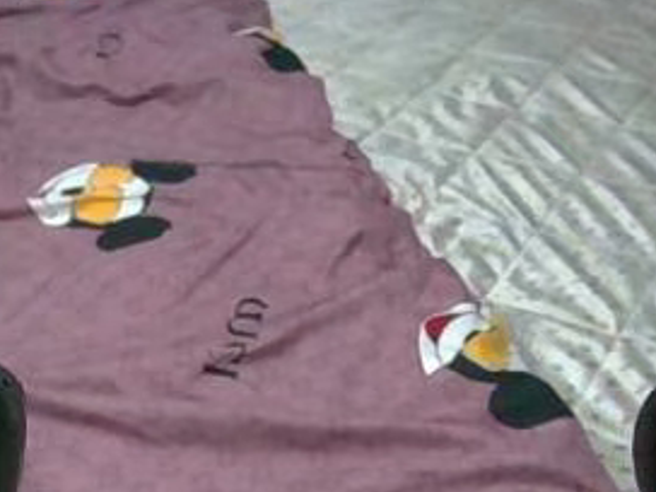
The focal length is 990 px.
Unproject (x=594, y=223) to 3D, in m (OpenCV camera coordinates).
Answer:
(0.196, -0.015, 0.745)

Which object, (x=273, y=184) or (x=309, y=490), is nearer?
(x=309, y=490)

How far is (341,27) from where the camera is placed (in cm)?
105.4

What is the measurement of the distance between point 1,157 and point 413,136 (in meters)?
0.34

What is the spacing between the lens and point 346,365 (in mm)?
575

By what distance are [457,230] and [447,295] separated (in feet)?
0.36

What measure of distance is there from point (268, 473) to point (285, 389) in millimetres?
65

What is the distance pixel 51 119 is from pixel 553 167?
418 mm

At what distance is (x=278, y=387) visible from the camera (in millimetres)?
558

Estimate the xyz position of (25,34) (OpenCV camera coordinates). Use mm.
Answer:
(-289, -199, 940)

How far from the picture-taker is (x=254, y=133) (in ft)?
2.67

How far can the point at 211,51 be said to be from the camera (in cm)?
90.2

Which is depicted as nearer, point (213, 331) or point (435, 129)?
point (213, 331)

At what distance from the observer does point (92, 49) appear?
3.012ft

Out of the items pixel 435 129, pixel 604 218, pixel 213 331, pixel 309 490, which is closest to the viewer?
pixel 309 490

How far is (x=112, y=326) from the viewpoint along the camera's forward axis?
23.89 inches

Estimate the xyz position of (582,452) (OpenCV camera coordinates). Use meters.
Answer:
(0.135, 0.111, 0.523)

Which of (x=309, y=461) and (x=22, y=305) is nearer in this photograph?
(x=309, y=461)

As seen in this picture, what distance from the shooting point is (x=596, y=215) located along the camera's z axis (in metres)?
0.75

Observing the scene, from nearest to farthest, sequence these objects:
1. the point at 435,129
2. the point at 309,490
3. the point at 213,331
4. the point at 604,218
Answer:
the point at 309,490, the point at 213,331, the point at 604,218, the point at 435,129

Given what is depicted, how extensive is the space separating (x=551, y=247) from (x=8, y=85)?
1.619 feet

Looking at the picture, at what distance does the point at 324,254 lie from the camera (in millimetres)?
674

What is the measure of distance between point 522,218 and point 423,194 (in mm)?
80
